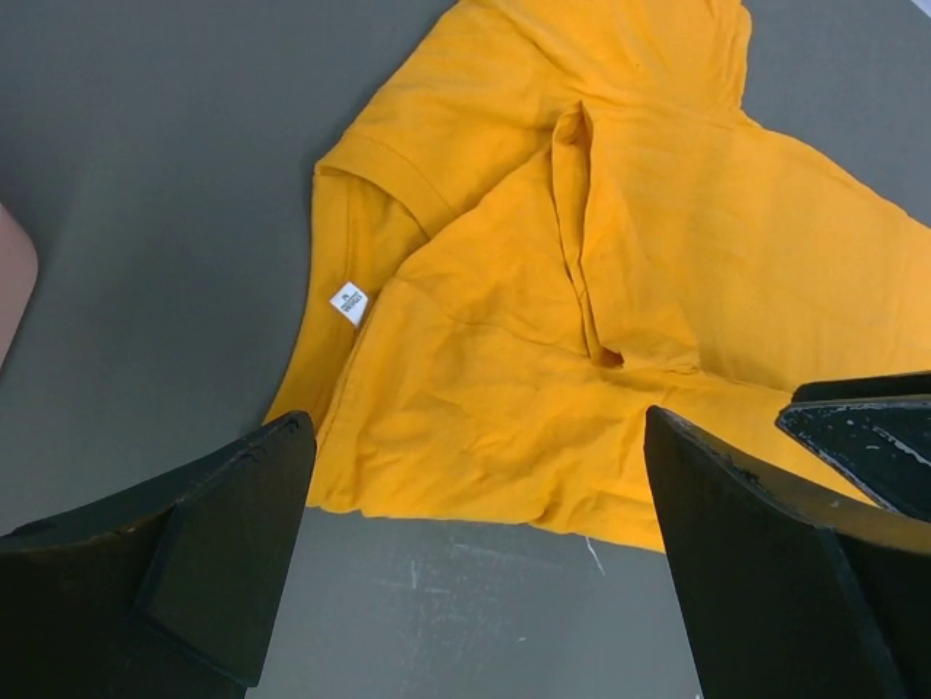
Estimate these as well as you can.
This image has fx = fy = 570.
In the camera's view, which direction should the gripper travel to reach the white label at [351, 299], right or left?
left
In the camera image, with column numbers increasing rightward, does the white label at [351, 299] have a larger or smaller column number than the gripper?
smaller
